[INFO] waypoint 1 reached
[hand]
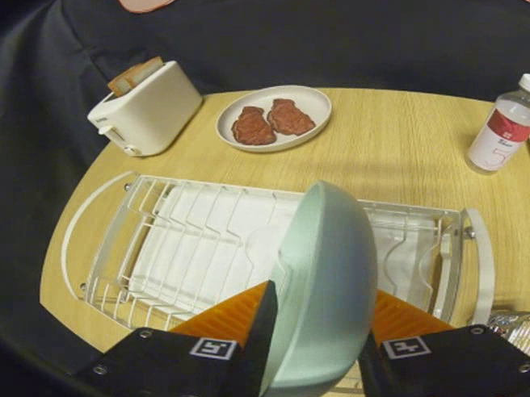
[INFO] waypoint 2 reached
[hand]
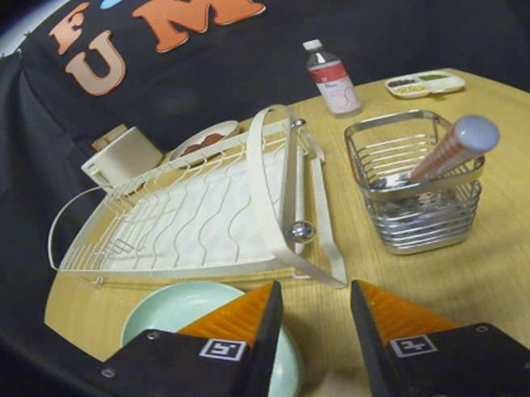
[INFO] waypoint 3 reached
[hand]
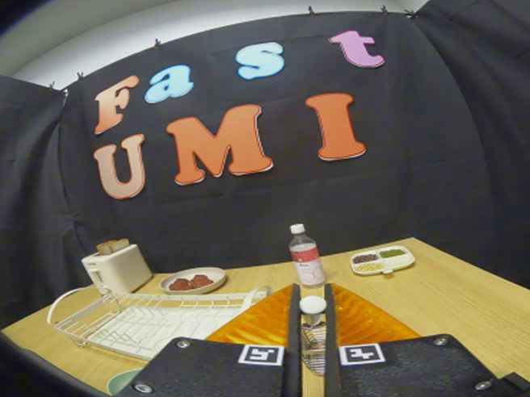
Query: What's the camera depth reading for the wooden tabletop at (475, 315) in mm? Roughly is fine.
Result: roughly 269 mm
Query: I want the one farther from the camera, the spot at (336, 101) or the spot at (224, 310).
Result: the spot at (336, 101)
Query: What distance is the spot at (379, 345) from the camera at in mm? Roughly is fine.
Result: roughly 69 mm
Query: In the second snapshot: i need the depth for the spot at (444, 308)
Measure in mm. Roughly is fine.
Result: roughly 141 mm
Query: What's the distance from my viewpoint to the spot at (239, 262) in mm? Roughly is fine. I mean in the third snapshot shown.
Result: roughly 849 mm
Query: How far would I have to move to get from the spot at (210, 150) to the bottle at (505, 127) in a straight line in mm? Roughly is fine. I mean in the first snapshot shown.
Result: roughly 439 mm
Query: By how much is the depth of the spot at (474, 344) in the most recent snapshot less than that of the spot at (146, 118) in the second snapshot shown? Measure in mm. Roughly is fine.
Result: 554 mm
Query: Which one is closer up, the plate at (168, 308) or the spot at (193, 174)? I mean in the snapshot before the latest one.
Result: the plate at (168, 308)
